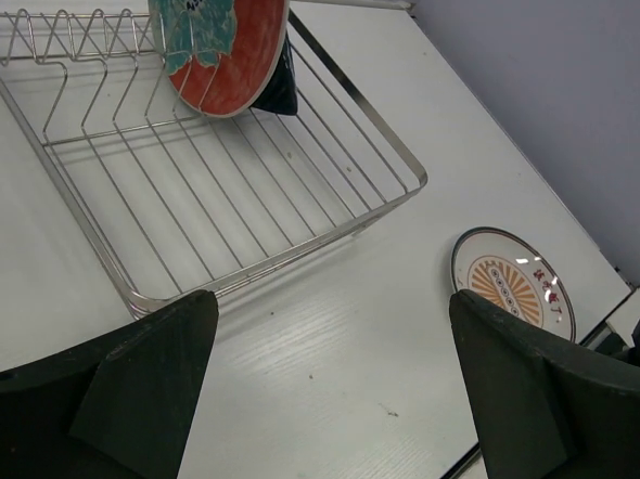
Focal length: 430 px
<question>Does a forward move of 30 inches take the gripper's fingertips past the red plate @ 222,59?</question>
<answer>yes</answer>
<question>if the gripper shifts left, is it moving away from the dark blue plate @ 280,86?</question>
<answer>no</answer>
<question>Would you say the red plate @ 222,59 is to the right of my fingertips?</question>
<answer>no</answer>
